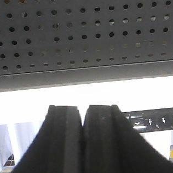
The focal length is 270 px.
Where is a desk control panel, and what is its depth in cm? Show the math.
Position in the image: (166, 120)
Edges: (160, 109), (162, 130)
Size in the image = √((162 − 160)² + (130 − 109)²) = 21 px
Real size ≈ 2.6 cm
Distance from the camera = focal length × real size / size in the image = 270 × 2.6 / 21 = 33.4 cm
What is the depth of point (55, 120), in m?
0.098
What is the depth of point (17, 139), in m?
1.184
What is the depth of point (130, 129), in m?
0.092
